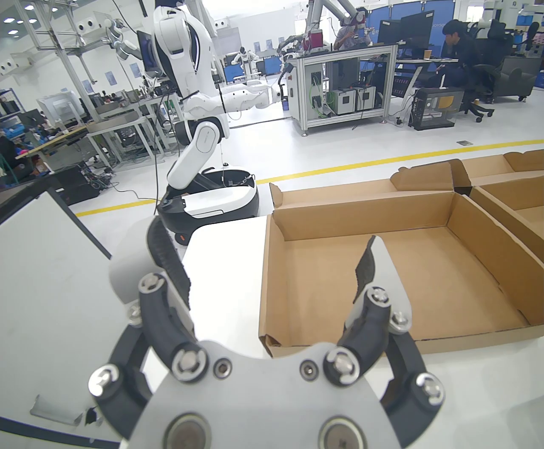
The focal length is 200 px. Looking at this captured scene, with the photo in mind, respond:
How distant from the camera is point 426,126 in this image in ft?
7.953

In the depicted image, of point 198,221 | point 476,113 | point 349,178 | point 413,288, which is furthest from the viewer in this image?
point 476,113

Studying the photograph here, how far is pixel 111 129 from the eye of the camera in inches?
114.89

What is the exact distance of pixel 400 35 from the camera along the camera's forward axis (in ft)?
7.554

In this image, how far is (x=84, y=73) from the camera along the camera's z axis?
360.8 cm

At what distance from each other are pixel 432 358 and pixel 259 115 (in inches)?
175.46

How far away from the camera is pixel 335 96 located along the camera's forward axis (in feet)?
8.838

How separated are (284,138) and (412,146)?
1564 mm

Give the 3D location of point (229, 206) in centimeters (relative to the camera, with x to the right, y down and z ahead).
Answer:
(-22.7, -13.4, 130.2)

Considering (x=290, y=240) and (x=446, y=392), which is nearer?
(x=446, y=392)

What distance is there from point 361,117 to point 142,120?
313.5 centimetres

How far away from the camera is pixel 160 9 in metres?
0.814

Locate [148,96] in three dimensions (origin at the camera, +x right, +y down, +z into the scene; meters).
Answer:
(-1.917, -2.158, 3.220)

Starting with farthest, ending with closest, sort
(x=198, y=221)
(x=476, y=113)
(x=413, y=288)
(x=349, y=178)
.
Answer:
1. (x=476, y=113)
2. (x=349, y=178)
3. (x=198, y=221)
4. (x=413, y=288)

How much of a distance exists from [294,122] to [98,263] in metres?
3.512

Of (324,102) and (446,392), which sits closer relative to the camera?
(446,392)

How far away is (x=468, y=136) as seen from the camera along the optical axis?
2.155m

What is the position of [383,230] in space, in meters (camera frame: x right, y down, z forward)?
(0.215, 0.005, 0.364)

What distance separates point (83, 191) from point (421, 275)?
3.530m

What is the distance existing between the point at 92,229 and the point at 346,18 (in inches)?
157.49

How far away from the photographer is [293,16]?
12.669 ft

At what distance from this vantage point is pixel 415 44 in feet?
7.253

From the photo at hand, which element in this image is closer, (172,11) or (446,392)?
(446,392)
